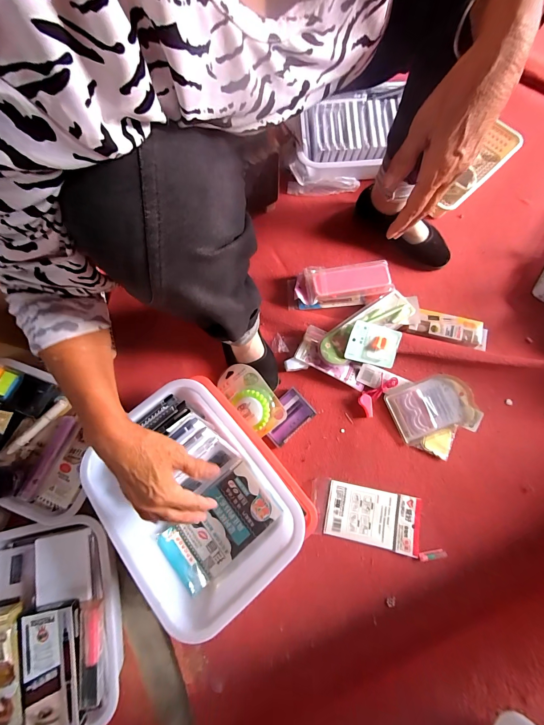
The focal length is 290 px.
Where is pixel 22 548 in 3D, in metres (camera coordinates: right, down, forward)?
(-0.415, 0.309, 0.478)

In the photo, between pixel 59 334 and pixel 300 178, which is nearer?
pixel 59 334

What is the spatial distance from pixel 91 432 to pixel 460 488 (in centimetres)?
60.9

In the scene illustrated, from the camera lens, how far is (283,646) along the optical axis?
48.7 cm

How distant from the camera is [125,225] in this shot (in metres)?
0.173

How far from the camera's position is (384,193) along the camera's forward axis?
1.812 ft

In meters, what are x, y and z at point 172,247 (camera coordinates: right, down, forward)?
(-0.066, -0.077, 0.193)

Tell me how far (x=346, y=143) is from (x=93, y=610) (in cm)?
95.8

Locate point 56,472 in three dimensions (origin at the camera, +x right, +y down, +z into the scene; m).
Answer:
(-0.362, 0.185, 0.484)

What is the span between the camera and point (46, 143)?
13.9 centimetres

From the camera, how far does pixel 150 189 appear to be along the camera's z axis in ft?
0.549

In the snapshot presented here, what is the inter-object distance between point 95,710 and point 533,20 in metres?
0.884

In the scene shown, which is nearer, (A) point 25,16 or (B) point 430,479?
(A) point 25,16

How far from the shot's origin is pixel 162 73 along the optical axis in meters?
0.151

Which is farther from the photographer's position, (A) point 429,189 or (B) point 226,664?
(B) point 226,664

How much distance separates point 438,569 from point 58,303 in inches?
27.25

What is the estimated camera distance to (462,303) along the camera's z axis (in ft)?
2.024

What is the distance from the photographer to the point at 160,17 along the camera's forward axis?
0.124 metres

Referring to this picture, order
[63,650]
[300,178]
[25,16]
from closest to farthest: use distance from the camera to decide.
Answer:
1. [25,16]
2. [63,650]
3. [300,178]

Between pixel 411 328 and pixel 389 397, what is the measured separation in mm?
150

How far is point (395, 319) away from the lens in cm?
57.1

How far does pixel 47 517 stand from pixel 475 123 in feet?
2.377

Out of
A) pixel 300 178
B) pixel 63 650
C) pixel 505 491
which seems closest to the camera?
pixel 63 650
